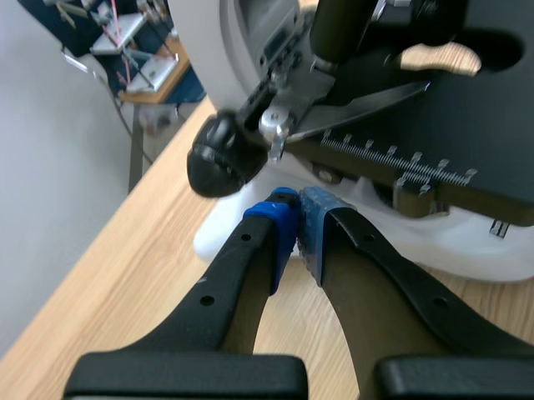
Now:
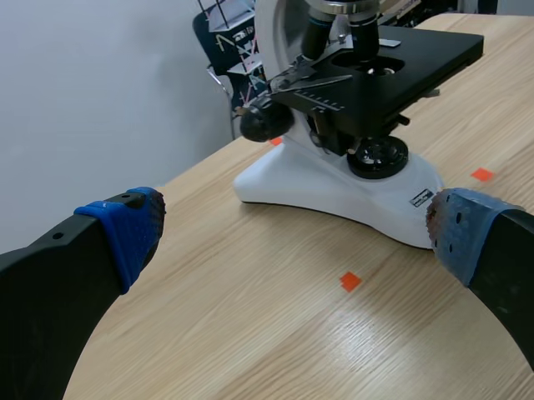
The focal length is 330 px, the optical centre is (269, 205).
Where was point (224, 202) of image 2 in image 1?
[183, 268]
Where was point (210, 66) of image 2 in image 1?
[64, 47]
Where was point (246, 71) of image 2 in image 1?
[116, 44]
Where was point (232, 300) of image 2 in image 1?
out of view
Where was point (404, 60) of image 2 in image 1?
[506, 26]
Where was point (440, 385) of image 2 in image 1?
out of view
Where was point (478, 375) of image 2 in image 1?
out of view
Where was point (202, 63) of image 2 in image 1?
[50, 46]
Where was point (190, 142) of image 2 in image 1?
[76, 150]
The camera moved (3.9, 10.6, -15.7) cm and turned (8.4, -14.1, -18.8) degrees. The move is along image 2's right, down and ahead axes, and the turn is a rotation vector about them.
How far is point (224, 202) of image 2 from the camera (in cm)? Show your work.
In image 1: (183, 268)
Lens distortion: small
Without the rotation = (183, 268) rotated by (-8.4, 14.1, 18.8) degrees = (240, 297)
Parallax in y = 297 - 202 = 95 px
Pixels from centre = 297 - 205 = 92 px
Depth = (focal length · move down - pixels from centre · move ahead) / parallax = (330 · 10.6 - 92 · (-15.7)) / 95 = (3498 - (-1444.4)) / 95 = 4942.4 / 95 = 52.0 cm
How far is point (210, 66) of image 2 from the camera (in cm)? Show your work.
In image 1: (64, 47)
Lens distortion: small
Without the rotation = (64, 47) rotated by (-8.4, 14.1, 18.8) degrees = (214, 77)
Parallax in y = 77 - 66 = 11 px
Pixels from centre = 77 - 205 = -128 px
Depth = (focal length · move down - pixels from centre · move ahead) / parallax = (330 · 10.6 - (-128) · (-15.7)) / 11 = (3498 - 2009.6) / 11 = 1488.4 / 11 = 135.3 cm
